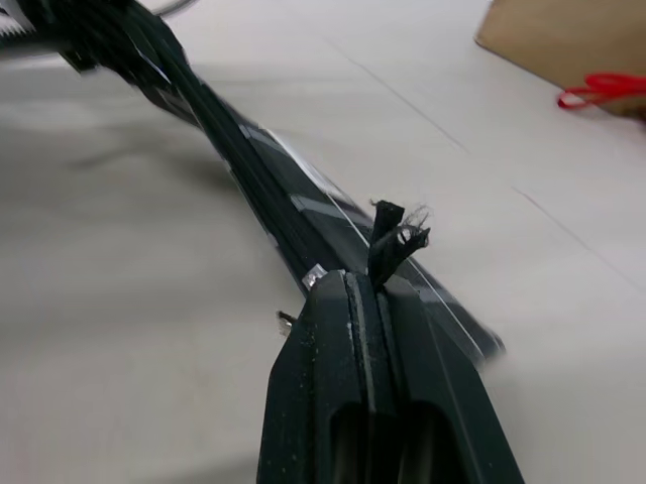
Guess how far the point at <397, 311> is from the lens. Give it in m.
0.071 m.
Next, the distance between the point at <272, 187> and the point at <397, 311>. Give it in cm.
8.8 cm.
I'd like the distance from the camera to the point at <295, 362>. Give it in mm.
64 mm.
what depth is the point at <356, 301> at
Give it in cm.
7.4 cm.
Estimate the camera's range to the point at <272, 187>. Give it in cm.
14.7 cm.
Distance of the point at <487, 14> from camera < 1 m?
Yes.
